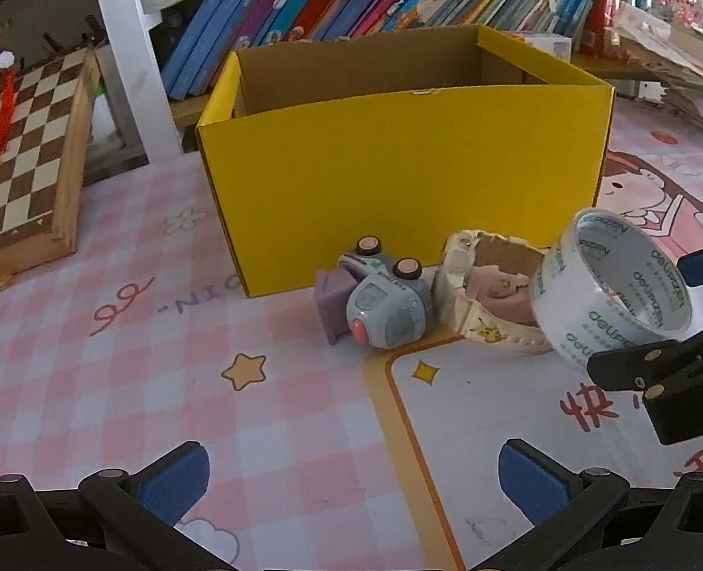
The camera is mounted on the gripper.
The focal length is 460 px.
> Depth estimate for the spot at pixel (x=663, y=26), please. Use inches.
20
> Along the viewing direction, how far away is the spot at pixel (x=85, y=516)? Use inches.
3
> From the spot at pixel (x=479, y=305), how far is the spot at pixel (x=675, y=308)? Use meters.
0.11
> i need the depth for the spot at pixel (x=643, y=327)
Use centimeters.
17
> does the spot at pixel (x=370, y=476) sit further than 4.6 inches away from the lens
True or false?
true
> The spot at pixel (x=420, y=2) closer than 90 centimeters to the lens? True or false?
true
